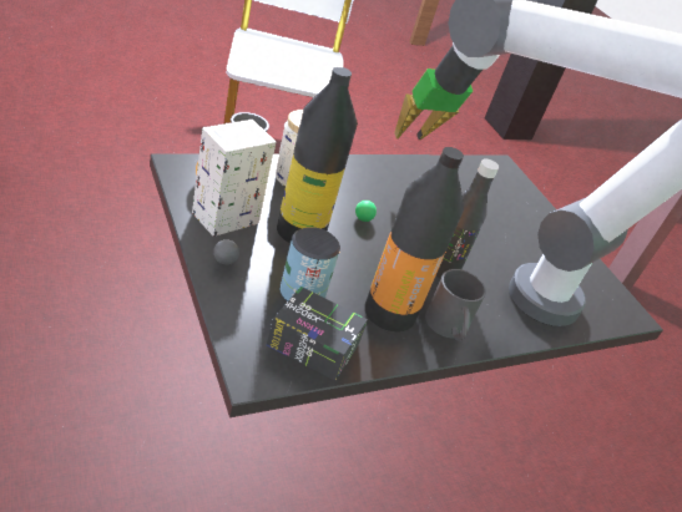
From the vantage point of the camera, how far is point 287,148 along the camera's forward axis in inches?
49.98

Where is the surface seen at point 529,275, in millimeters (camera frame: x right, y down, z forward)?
(343, 36, 1229)

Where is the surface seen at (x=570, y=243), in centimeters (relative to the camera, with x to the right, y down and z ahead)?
(37.5, -2.1, 109.9)

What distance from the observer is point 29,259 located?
2.240 metres

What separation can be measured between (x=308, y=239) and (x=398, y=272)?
14.3 cm

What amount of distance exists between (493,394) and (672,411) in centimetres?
70.9

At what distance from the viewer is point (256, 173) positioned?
44.47 inches

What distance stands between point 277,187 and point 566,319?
0.585 metres

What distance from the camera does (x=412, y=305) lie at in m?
1.056

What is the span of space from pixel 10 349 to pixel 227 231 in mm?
1114

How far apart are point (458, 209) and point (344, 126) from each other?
0.230 m

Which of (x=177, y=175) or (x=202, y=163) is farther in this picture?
(x=177, y=175)

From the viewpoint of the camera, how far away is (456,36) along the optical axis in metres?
1.122

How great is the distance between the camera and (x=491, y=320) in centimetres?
116.4

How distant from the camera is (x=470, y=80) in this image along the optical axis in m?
1.201

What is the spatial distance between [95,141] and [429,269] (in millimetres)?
2153

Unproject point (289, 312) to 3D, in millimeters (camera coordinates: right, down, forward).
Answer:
(-72, 80, 988)

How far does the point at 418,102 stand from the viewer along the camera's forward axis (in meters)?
1.264

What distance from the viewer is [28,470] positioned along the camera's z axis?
171.3cm
